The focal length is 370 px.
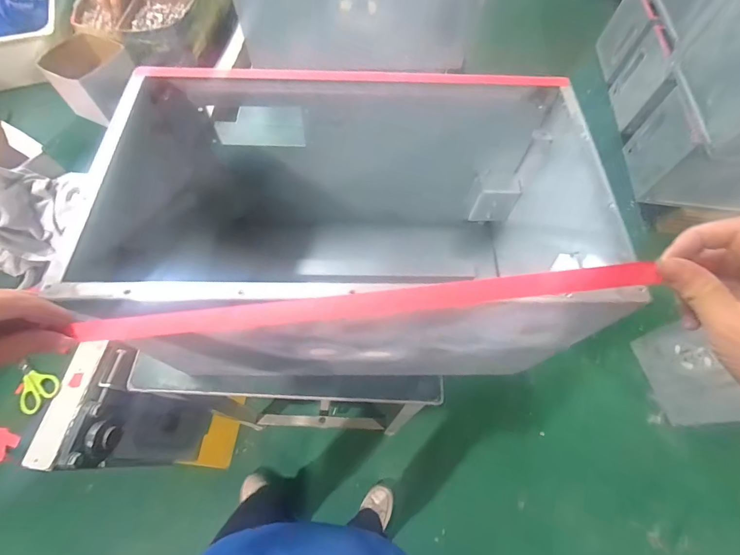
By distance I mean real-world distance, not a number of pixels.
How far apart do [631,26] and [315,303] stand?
2.231 metres

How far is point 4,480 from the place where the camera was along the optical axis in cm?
49.4

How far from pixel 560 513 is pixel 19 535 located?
134.0 cm

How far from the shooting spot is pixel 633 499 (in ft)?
3.728

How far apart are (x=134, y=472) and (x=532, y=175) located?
2.909 feet

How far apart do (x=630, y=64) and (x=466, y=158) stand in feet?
5.390

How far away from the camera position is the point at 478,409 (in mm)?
1261

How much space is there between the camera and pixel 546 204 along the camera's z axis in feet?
1.732

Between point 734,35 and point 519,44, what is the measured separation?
4.070 feet

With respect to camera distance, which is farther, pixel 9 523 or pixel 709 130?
pixel 709 130

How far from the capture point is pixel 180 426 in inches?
31.53

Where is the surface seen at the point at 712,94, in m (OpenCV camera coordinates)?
(1.156, -0.619, 1.241)

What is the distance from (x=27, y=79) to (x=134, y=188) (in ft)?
2.609

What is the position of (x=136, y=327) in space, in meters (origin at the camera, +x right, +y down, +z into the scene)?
(-0.177, 0.038, 0.278)

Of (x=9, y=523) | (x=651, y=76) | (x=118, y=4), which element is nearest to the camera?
(x=9, y=523)

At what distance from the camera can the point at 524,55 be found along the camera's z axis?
7.170ft

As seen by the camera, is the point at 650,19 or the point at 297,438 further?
the point at 650,19

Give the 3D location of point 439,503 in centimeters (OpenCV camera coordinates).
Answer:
(22.5, 73.4, 119.1)

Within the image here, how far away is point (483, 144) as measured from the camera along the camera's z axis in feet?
1.916

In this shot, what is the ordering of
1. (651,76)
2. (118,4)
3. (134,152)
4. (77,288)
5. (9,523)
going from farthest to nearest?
(651,76) → (118,4) → (9,523) → (134,152) → (77,288)

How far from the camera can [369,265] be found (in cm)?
80.7

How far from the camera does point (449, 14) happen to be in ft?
2.723

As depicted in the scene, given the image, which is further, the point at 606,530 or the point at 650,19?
the point at 650,19
